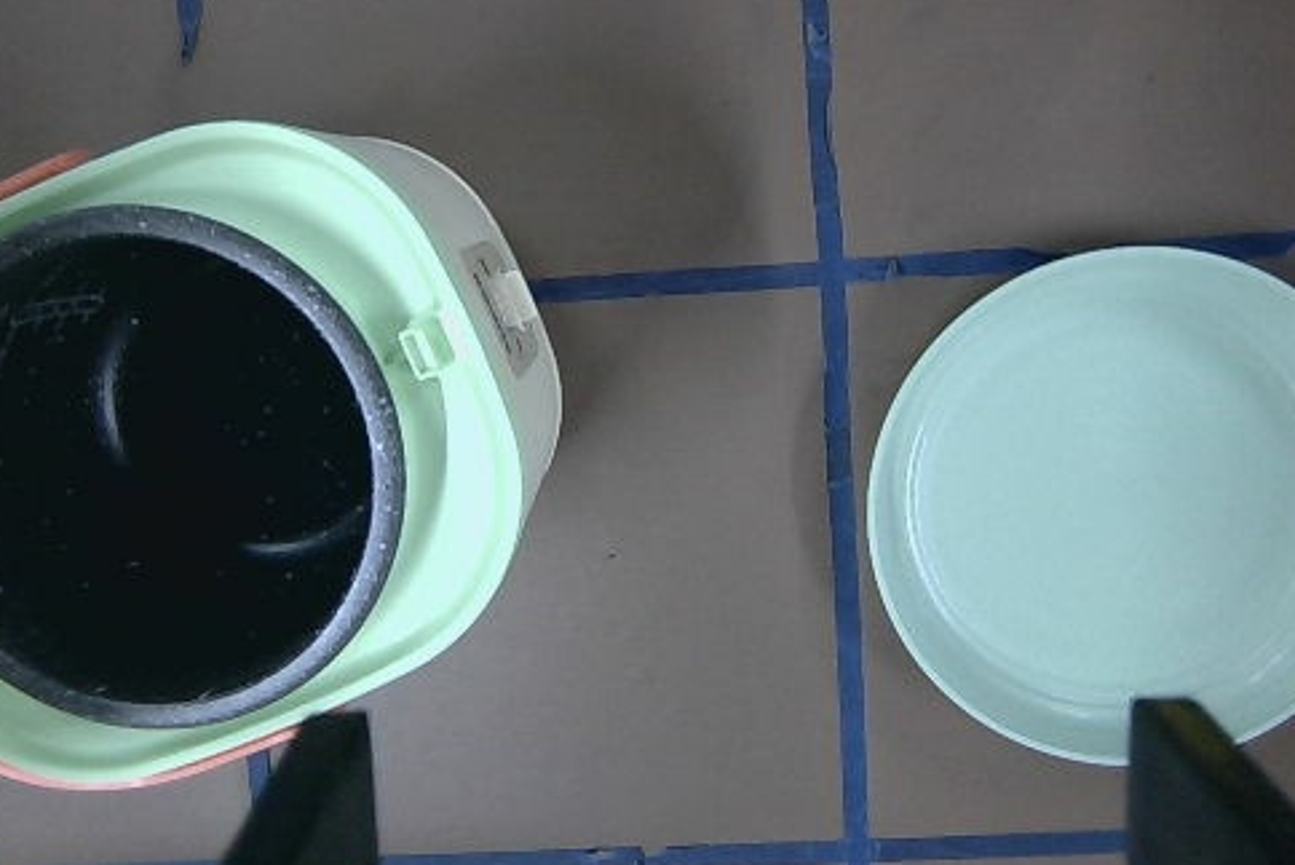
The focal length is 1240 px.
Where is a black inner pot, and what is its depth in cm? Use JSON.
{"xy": [143, 448], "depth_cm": 43.0}
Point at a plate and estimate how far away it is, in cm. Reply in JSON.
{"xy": [1141, 467], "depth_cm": 47.9}
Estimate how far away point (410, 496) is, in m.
0.33
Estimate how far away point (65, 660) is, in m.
0.35
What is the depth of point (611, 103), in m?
0.48
